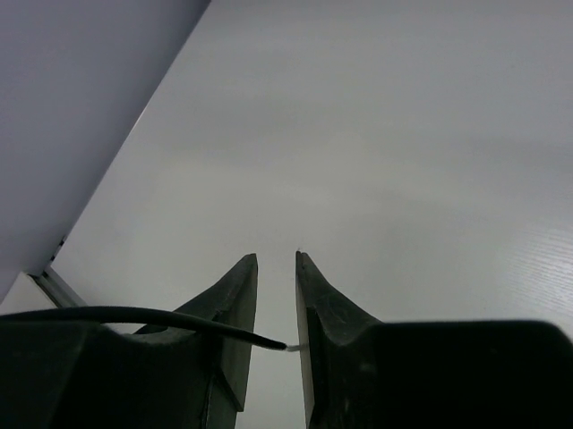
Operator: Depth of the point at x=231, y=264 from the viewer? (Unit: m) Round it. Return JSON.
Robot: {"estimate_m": 0.39}
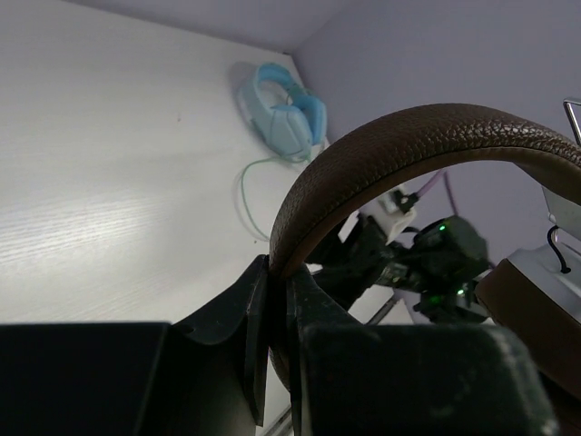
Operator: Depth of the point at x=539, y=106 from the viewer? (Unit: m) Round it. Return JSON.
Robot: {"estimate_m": 0.68}
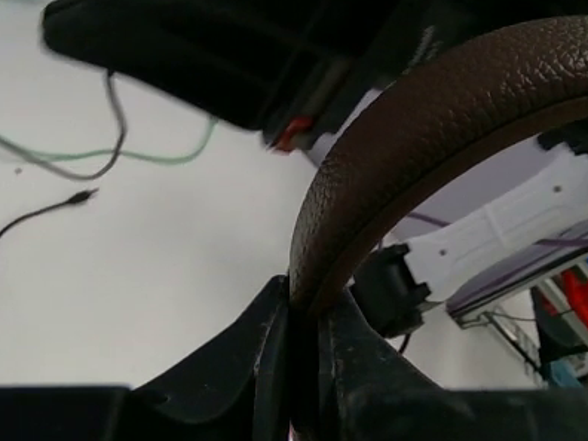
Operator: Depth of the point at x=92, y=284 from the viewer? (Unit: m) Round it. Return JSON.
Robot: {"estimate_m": 0.48}
